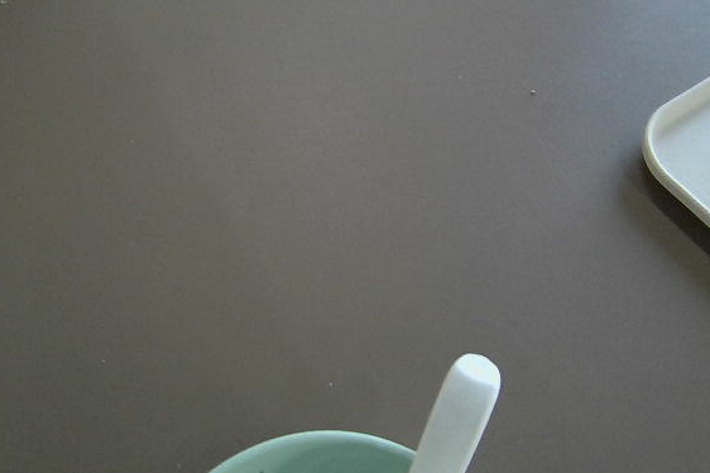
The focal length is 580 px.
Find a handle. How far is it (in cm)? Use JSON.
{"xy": [447, 445], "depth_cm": 19.3}
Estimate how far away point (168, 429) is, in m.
0.259
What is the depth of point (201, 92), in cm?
35.5
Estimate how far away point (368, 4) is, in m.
0.383
